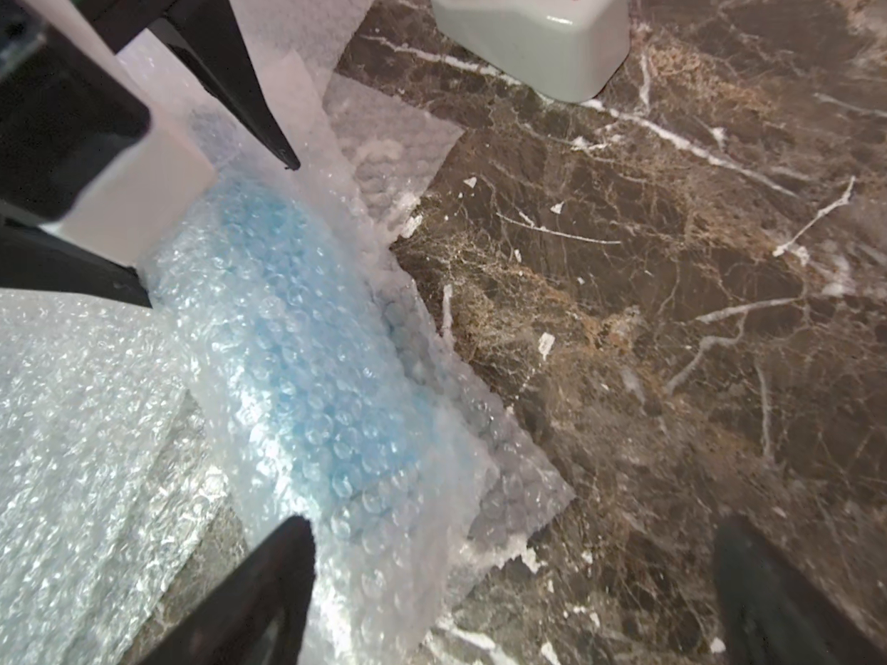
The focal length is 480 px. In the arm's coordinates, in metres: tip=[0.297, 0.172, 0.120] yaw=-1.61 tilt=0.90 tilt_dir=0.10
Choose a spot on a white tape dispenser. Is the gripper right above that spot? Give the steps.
White tape dispenser: pixel (531, 1)
Going straight down, the gripper lands at: (559, 521)
Gap right in the picture: about -0.003 m
Gap up in the picture: about 0.218 m
Picture right, in the arm's axes = (cos(yaw), sin(yaw)) = (cos(-1.61), sin(-1.61)) = (-0.039, -0.999)
Picture up, in the arm's axes = (-sin(yaw), cos(yaw)) = (0.999, -0.039)
Move = gap right * picture right + gap up * picture up = -0.003 * (-0.039, -0.999) + 0.218 * (0.999, -0.039) = (0.218, -0.006) m
New position = tip + move = (0.297, 0.172) + (0.218, -0.006) = (0.515, 0.166) m
Distance to move = sqrt(0.218^2 + (-0.006)^2) = 0.218 m
Lined up (within 0.02 m)? 0.218 >= 0.02, so no
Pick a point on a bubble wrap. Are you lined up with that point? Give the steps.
Bubble wrap: pixel (13, 544)
Going straight down, the gripper lands at: (559, 521)
Gap right in the picture: about -0.263 m
Gap up in the picture: about -0.014 m
Picture right, in the arm's axes = (cos(yaw), sin(yaw)) = (cos(-1.61), sin(-1.61)) = (-0.039, -0.999)
Picture up, in the arm's axes = (-sin(yaw), cos(yaw)) = (0.999, -0.039)
Move = gap right * picture right + gap up * picture up = -0.263 * (-0.039, -0.999) + (-0.014) * (0.999, -0.039) = (-0.004, 0.263) m
New position = tip + move = (0.297, 0.172) + (-0.004, 0.263) = (0.293, 0.435) m
Distance to move = sqrt((-0.004)^2 + 0.263^2) = 0.263 m
Lined up (within 0.02 m)? 0.263 >= 0.02, so no
